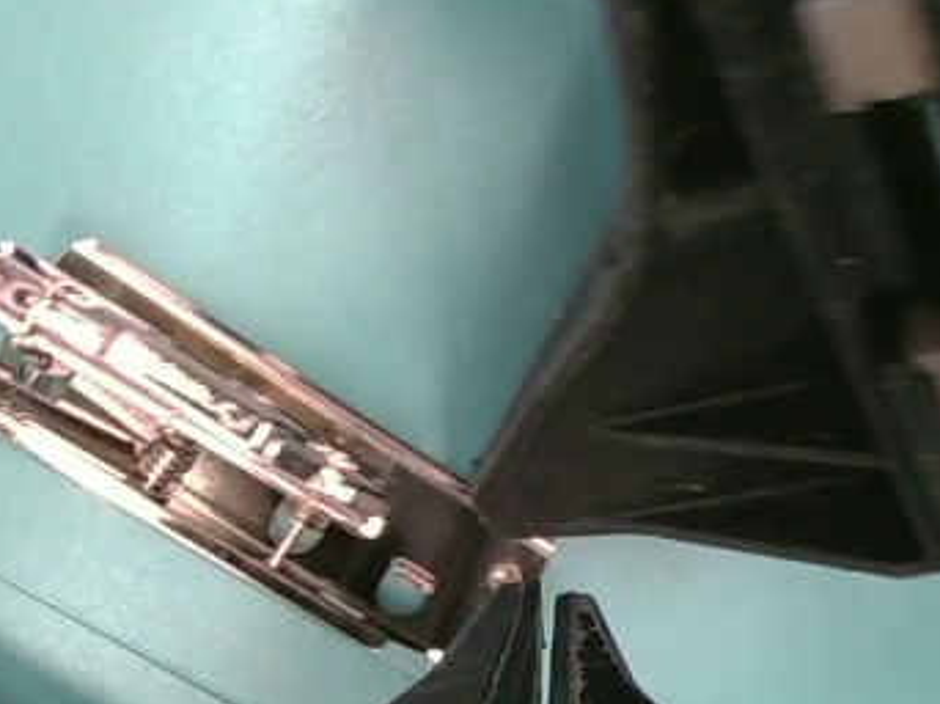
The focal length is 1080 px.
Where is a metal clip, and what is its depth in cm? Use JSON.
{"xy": [114, 380], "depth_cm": 16.9}
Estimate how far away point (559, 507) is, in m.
0.173
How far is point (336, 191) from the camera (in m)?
0.181
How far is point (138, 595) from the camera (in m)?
0.184
